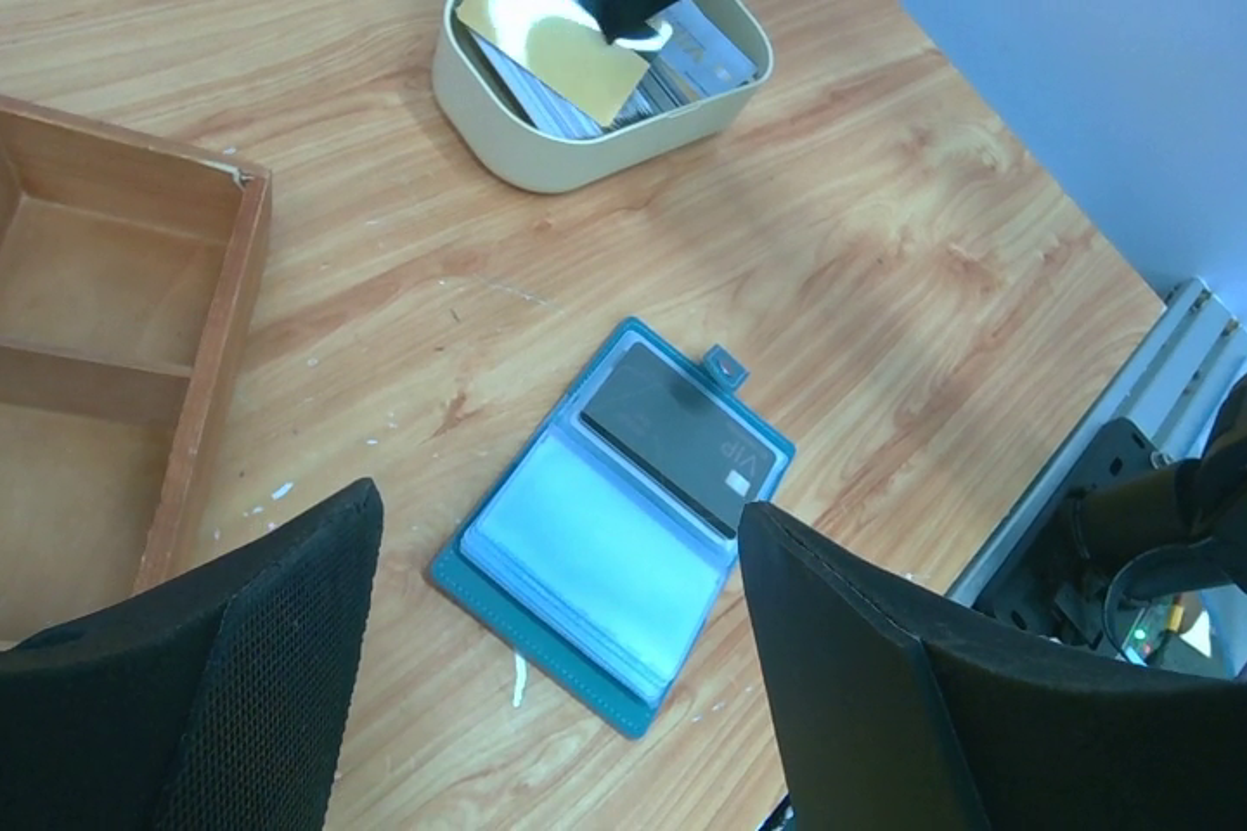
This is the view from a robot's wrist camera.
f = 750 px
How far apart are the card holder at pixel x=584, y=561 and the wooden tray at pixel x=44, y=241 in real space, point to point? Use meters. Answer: 0.234 meters
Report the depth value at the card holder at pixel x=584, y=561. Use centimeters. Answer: 29.0 centimeters
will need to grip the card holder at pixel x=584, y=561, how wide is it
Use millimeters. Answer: 99 millimeters
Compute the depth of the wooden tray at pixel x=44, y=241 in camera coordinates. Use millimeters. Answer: 273 millimeters
